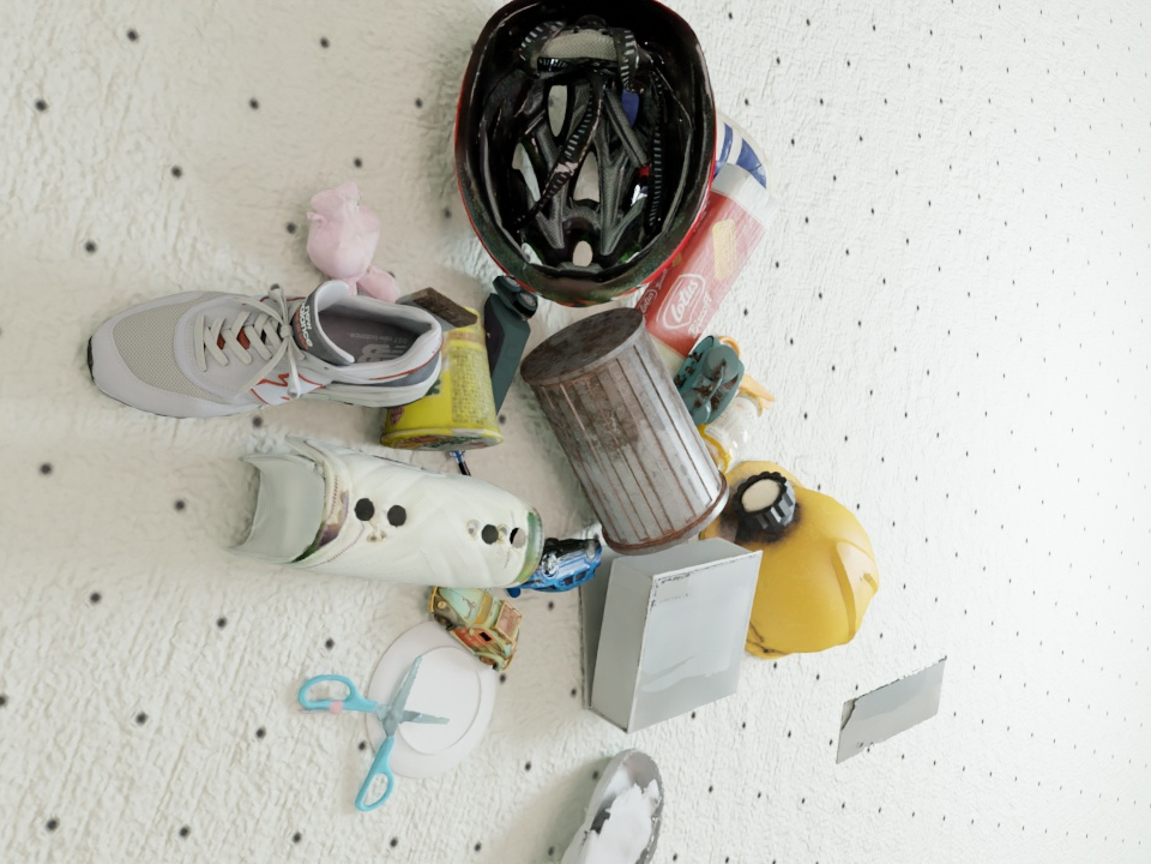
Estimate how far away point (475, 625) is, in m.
0.928
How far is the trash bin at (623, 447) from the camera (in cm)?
102.2
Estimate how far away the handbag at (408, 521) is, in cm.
83.0
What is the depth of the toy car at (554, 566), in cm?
99.6
